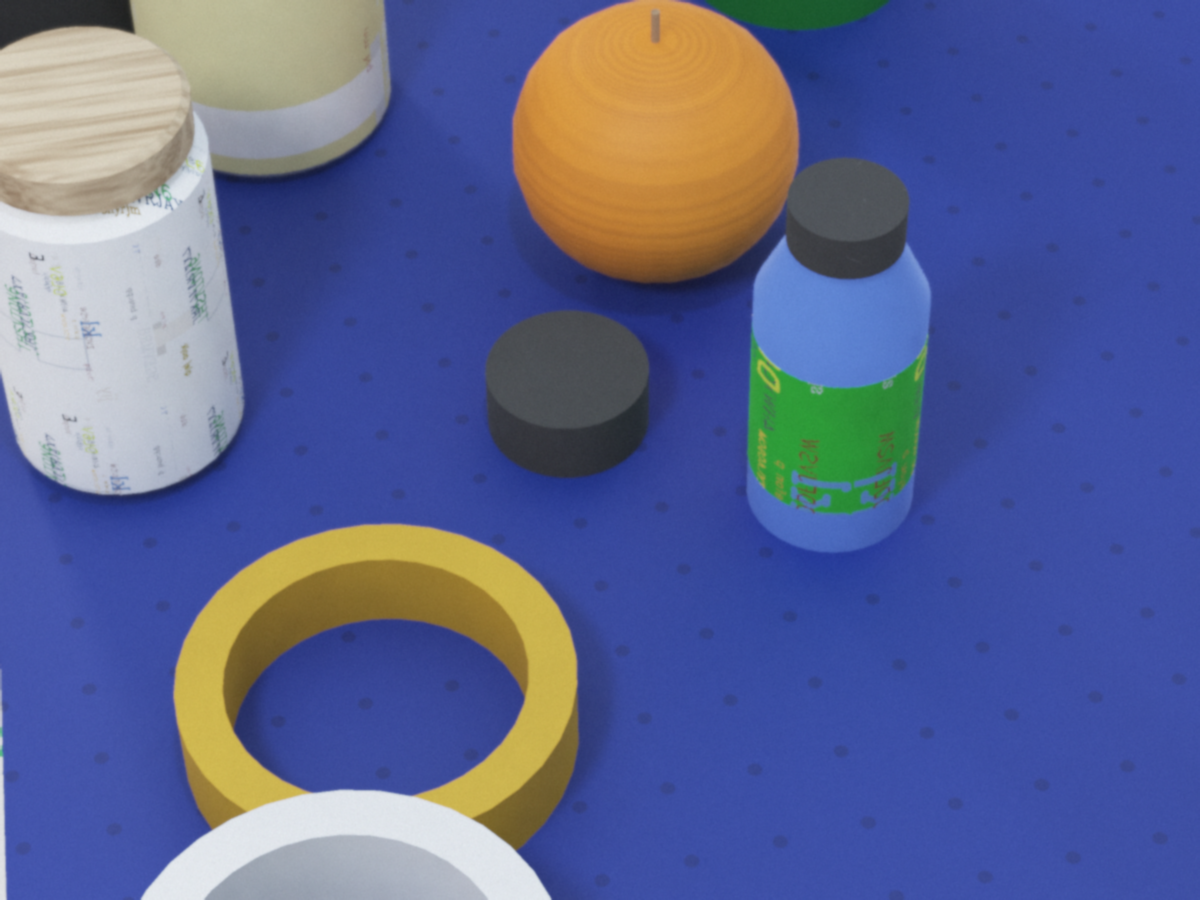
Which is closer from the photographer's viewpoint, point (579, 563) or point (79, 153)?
point (79, 153)

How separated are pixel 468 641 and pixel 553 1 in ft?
0.851

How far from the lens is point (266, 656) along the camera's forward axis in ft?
2.617

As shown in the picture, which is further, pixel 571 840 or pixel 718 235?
pixel 718 235

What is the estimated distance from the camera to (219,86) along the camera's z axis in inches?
35.25

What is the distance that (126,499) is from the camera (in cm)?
84.0

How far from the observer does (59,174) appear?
753 mm

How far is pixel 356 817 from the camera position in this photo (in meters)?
0.710

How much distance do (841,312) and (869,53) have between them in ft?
0.711

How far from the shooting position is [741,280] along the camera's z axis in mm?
894

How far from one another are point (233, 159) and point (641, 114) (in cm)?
14.2

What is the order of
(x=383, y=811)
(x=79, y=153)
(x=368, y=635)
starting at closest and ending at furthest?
(x=383, y=811) < (x=79, y=153) < (x=368, y=635)

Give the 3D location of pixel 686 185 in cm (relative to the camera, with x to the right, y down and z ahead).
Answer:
(2.4, -7.2, 84.2)

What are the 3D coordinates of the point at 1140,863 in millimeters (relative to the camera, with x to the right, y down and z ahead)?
(132, 101, 756)

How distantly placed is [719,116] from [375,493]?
139mm

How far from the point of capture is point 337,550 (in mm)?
795

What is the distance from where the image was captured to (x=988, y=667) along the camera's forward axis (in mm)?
798
